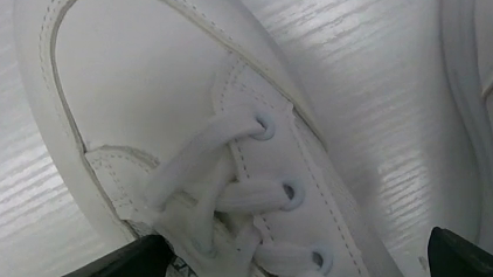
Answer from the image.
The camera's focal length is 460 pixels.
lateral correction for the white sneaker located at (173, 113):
left
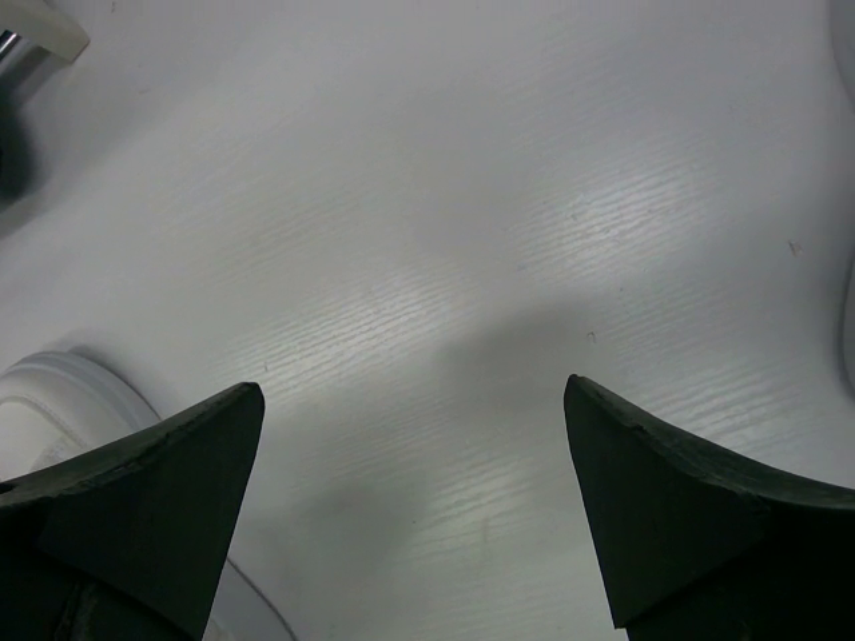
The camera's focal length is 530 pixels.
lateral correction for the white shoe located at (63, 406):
left
